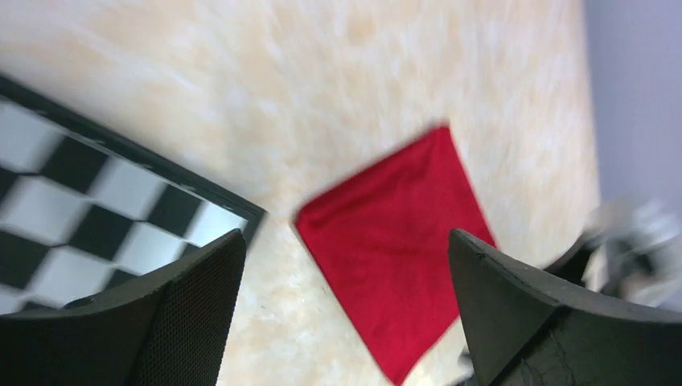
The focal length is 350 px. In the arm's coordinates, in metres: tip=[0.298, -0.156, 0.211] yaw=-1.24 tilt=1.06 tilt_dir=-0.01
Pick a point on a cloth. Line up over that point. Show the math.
Cloth: pixel (377, 223)
Spot straight below the gripper: (234, 231)
Gap right in the picture ~ 0.160 m
Gap up in the picture ~ 0.010 m
Picture right, in the arm's axes = (cos(yaw), sin(yaw)) = (cos(-1.24), sin(-1.24)) = (0.325, -0.946)
Picture up, in the arm's axes = (-sin(yaw), cos(yaw)) = (0.946, 0.325)
Move = gap right * picture right + gap up * picture up = 0.160 * (0.325, -0.946) + 0.010 * (0.946, 0.325) = (0.061, -0.148) m
Goal = tip + move = (0.298, -0.156) + (0.061, -0.148) = (0.359, -0.304) m
Length of the move = sqrt(0.061**2 + (-0.148)**2) = 0.160 m
Lined up before the move (within 0.02 m)? 0.160 >= 0.02, so no
